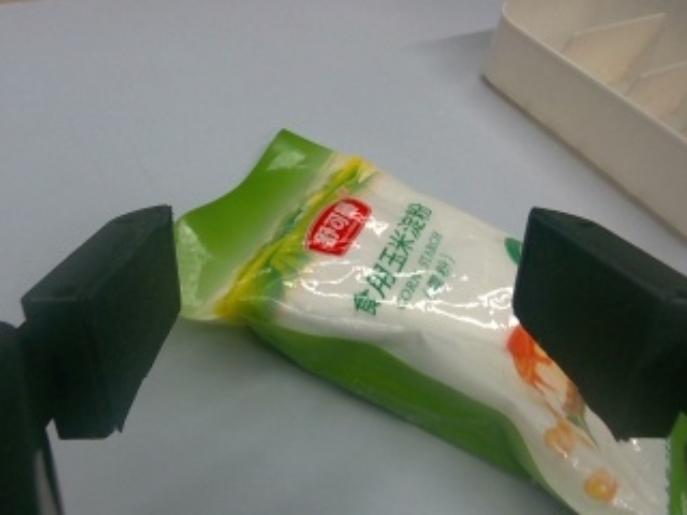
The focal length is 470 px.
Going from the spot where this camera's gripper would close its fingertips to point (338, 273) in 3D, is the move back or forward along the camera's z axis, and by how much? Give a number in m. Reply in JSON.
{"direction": "forward", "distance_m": 0.076}

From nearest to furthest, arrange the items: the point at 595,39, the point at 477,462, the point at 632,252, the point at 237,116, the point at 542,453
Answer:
the point at 632,252 → the point at 542,453 → the point at 477,462 → the point at 237,116 → the point at 595,39

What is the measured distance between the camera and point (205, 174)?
24.2 centimetres

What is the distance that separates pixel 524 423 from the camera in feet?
0.53

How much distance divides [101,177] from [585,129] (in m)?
0.30

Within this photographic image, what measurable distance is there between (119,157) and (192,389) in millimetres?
134

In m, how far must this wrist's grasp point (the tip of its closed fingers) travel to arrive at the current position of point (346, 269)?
0.08

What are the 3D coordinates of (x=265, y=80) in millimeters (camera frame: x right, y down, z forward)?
(-53, -119, 310)

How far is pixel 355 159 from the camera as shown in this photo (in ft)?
0.82

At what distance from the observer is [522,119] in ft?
1.16

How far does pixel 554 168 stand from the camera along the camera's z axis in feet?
1.06

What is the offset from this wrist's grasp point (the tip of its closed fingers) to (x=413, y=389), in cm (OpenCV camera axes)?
(2.6, 5.3, 6.5)

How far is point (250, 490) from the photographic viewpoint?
6.15 inches

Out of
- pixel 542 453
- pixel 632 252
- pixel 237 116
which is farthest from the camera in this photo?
pixel 237 116

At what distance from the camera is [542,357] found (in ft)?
0.61

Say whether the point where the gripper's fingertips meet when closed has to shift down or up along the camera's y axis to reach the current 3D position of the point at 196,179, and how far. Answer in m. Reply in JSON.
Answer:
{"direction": "up", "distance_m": 0.036}

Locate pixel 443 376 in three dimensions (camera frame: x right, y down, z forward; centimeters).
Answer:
(3.5, 4.2, 16.7)

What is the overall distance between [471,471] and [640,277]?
0.421 feet

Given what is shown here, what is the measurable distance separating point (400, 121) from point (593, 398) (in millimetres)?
258

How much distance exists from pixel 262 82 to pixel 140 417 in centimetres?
22.8

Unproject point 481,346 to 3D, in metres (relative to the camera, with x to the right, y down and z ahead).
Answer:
(0.053, 0.034, 0.182)

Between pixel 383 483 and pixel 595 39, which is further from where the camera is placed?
pixel 595 39

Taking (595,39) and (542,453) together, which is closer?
(542,453)

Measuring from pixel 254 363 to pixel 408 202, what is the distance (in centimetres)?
10.3

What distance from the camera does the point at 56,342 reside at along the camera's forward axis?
6.8 cm

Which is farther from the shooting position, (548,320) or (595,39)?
(595,39)

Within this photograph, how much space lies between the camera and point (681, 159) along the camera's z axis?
27.9cm
